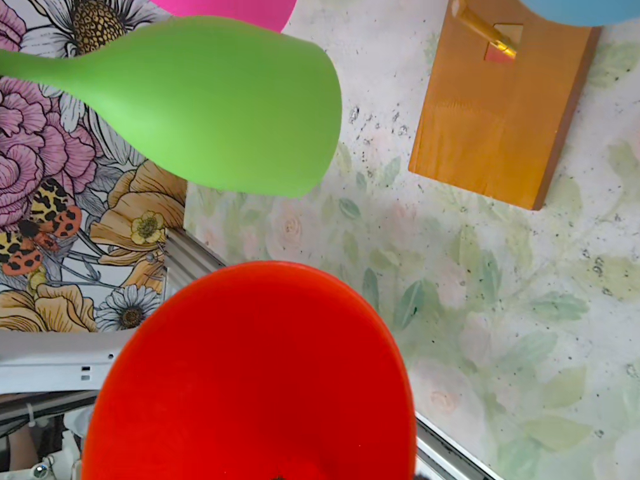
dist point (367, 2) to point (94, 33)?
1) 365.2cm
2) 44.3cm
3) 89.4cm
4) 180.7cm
2) 44.3cm
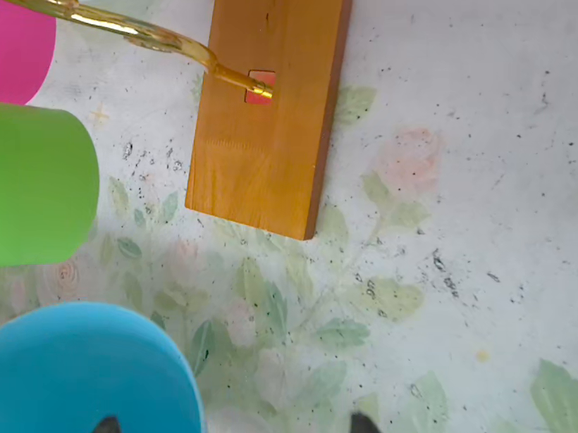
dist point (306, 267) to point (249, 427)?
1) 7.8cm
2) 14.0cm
2) 14.0cm
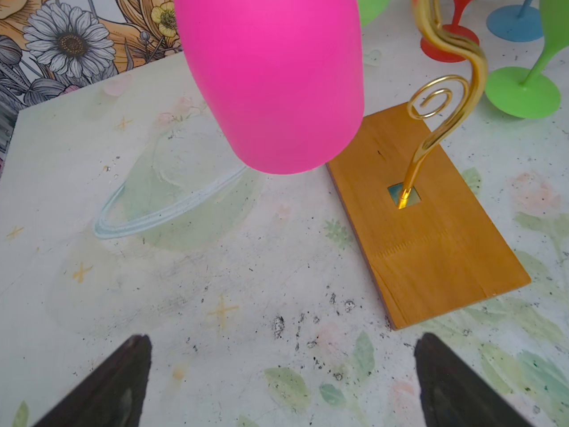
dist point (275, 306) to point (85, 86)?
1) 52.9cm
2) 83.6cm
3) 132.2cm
1) 52.9cm
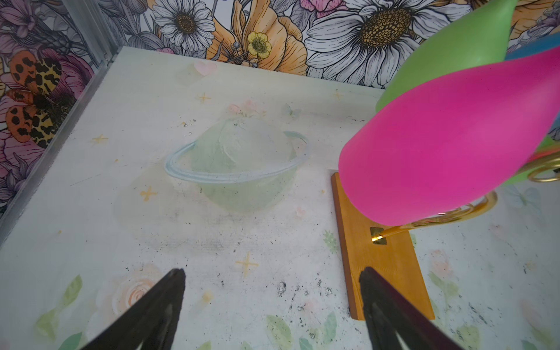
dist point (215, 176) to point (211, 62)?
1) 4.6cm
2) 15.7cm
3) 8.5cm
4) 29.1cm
4) 29.1cm
